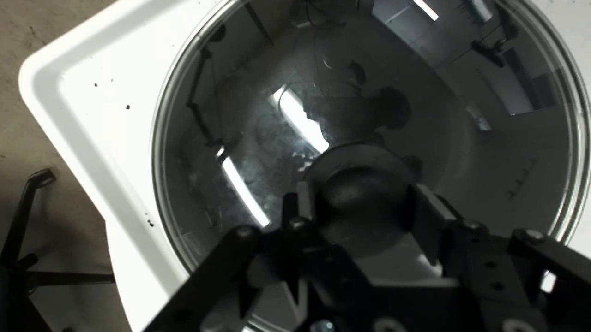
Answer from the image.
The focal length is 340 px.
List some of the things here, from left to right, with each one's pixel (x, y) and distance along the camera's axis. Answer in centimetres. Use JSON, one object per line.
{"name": "black office chair", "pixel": [18, 312], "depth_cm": 109.6}
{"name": "white plastic tray", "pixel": [94, 91], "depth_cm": 32.0}

